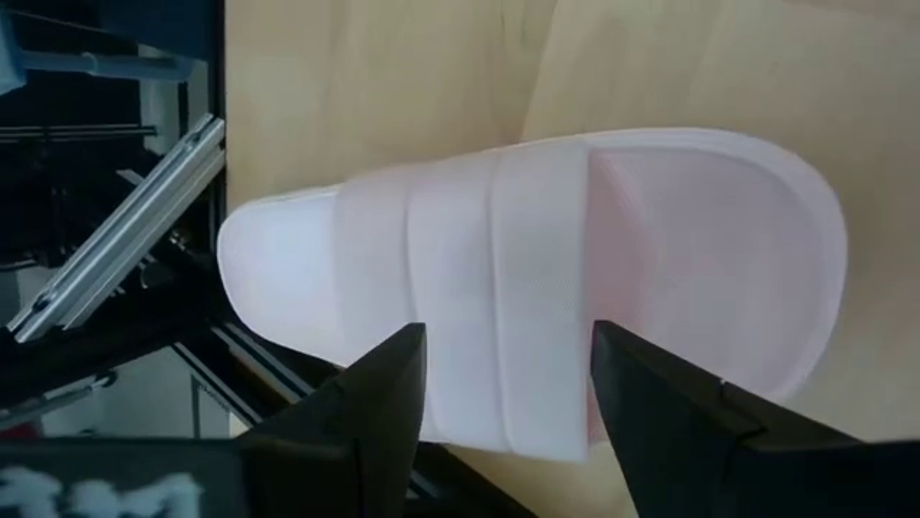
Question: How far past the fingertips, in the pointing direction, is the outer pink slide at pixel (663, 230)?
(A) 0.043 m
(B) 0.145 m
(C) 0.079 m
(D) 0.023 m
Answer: D

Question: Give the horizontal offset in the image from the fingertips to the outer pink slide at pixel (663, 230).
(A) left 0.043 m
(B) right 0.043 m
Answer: B

